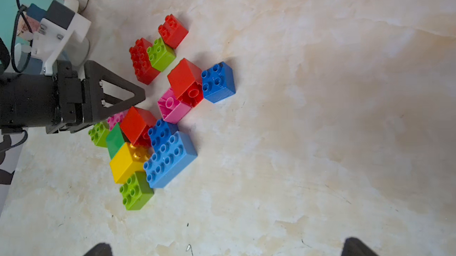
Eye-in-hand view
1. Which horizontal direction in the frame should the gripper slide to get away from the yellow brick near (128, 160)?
right
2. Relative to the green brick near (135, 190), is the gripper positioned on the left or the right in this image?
right
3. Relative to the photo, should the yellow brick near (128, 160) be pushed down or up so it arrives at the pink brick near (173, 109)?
up
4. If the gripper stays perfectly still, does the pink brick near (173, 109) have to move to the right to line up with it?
yep
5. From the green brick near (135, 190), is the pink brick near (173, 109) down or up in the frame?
up
